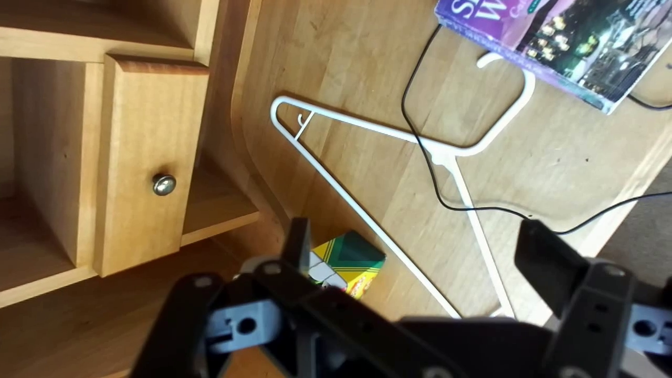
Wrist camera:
[request] Which half of the picture (right or left) would you mask so that the purple book disappears?
[reply] right
[request] To centre the small drawer at (x=153, y=87) in a zoomed-in view, which direction should the view window pan, left or right?
[reply] left
[request] If this image were split down the middle into two tiles, which tile would lack the small drawer at (x=153, y=87), left or right?
[reply] right
